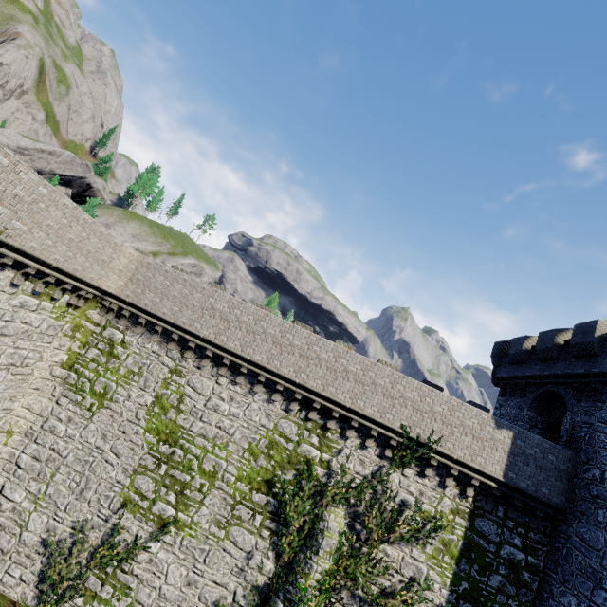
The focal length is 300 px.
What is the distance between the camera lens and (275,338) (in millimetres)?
15484

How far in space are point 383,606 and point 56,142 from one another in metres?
84.2

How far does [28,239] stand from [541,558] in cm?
2504

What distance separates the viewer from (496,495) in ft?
45.4

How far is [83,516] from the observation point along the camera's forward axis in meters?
13.8

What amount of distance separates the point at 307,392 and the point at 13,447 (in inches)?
561

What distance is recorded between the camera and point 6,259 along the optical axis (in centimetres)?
1104

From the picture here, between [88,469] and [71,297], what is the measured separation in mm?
8193

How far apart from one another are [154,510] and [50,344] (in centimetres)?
935

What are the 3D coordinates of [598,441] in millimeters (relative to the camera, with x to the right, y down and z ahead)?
(13187, 6160, 13547)

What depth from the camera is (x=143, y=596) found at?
1303 centimetres

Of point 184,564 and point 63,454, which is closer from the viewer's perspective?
point 184,564

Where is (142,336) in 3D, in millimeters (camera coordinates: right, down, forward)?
(-8454, 1721, 15961)

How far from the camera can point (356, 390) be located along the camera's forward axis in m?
14.8

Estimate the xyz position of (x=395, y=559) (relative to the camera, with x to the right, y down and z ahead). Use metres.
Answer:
(4.06, 11.33, 13.45)

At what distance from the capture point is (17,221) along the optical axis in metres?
10.7

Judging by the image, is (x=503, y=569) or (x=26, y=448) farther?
(x=26, y=448)

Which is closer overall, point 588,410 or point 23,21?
point 588,410

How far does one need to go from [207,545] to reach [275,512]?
3.27 meters

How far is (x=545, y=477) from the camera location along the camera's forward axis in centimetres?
1391

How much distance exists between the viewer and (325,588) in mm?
12820
